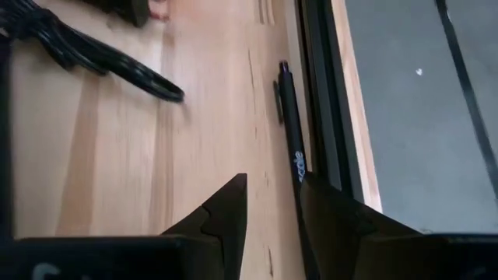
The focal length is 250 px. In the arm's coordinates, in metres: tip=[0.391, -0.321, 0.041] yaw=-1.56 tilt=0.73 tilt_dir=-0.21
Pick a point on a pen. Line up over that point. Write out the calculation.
Pen: pixel (284, 86)
Where the gripper would land: (256, 195)
Offset right in the picture ≈ 0.017 m
Offset up in the picture ≈ 0.072 m
Picture right, in the arm's axes = (cos(yaw), sin(yaw)) = (cos(-1.56), sin(-1.56)) = (0.011, -1.000)
Picture up, in the arm's axes = (-sin(yaw), cos(yaw)) = (1.000, 0.011)
Move = offset right × picture right + offset up × picture up = 0.017 × (0.011, -1.000) + 0.072 × (1.000, 0.011) = (0.072, -0.016) m
New position = tip + move = (0.391, -0.321) + (0.072, -0.016) = (0.463, -0.337) m
Distance to move = √(0.072² + (-0.016)²) = 0.074 m
Lined up to begin with (within 0.02 m)? 0.074 ≥ 0.02, so no
